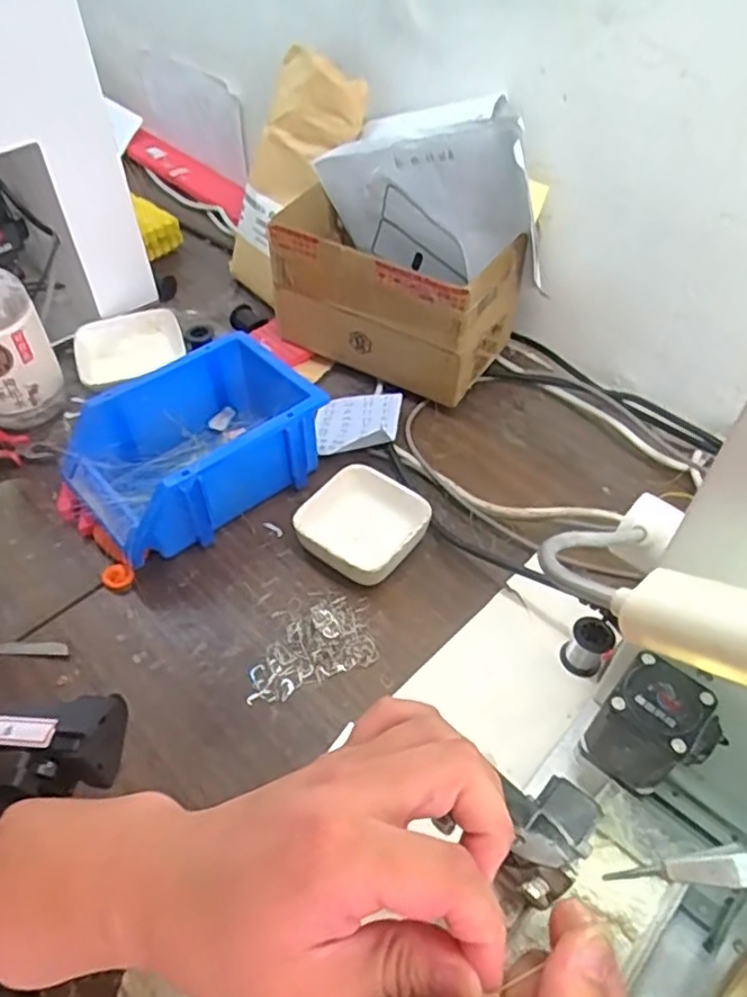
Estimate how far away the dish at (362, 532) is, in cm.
52.7
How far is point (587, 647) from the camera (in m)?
0.44
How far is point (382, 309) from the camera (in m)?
0.59
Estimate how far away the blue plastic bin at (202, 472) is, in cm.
55.2
